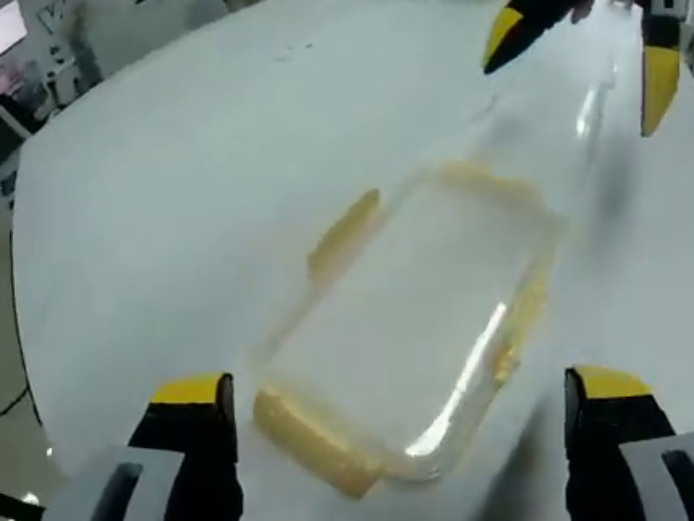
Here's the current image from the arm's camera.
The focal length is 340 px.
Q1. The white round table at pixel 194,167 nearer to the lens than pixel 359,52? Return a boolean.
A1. true

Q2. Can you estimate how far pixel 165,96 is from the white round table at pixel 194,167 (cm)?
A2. 25.4 cm

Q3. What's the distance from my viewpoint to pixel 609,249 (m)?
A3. 0.172 m

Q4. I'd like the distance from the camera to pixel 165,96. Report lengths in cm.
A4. 42.9 cm

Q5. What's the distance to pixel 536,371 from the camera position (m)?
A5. 0.144 m

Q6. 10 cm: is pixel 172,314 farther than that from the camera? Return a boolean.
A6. true

